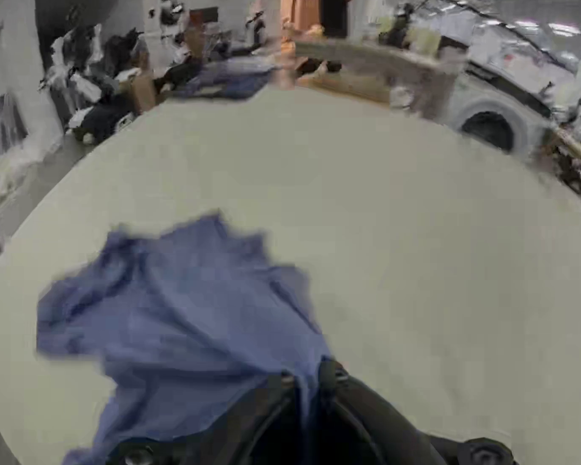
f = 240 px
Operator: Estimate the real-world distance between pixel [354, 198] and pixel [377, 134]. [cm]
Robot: about 28.0 cm
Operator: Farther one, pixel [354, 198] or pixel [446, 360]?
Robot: pixel [354, 198]
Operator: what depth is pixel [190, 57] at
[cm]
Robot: about 252.6 cm
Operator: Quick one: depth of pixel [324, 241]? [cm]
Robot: about 29.9 cm
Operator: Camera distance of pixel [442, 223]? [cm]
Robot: about 33.6 cm
